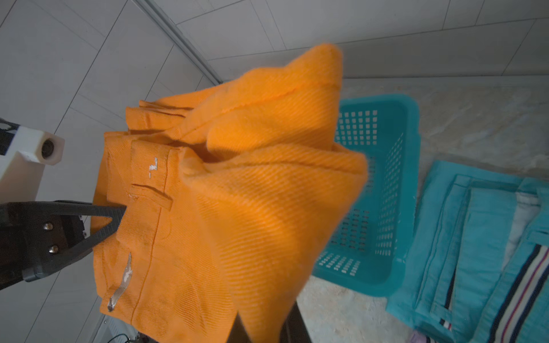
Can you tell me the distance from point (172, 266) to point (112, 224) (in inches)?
4.16

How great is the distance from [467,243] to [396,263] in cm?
11.7

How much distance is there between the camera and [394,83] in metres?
0.395

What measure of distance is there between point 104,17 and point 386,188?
2.510 feet

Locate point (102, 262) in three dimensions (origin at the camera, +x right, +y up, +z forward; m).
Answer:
(-0.210, -0.101, 0.242)

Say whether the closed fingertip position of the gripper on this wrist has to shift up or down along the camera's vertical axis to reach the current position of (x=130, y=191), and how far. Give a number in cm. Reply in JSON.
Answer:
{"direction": "up", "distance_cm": 3.4}

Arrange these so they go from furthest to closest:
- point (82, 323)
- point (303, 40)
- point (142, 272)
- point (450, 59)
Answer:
point (82, 323) → point (303, 40) → point (450, 59) → point (142, 272)

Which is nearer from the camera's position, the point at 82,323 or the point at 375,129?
the point at 375,129

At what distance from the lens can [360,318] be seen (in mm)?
312

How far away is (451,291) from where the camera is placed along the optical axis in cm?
24.9

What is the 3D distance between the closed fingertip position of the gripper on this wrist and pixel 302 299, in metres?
0.324

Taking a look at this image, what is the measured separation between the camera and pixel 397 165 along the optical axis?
0.279 meters

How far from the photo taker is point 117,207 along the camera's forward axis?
0.238 m

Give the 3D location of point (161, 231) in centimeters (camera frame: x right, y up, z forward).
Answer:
(-11.9, -5.7, 21.4)

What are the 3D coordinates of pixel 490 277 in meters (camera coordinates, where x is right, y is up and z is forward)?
(0.271, -0.115, 0.234)

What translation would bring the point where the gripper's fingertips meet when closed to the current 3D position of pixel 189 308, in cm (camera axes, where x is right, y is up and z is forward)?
(-7.1, -5.9, 7.6)

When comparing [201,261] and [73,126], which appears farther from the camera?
[73,126]

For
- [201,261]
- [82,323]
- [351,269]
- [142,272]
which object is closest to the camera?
[201,261]

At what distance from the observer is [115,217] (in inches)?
9.18

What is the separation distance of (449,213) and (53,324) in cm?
97.7

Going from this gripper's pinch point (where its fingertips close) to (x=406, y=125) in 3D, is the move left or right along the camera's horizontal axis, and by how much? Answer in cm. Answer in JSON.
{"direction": "right", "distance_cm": 18.6}

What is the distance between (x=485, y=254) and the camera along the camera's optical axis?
9.49 inches

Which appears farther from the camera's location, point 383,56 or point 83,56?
point 83,56

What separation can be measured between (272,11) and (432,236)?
471 mm

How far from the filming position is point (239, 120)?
0.091 meters

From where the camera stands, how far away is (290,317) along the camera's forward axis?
0.069 meters

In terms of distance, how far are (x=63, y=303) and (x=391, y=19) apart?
1.015 m
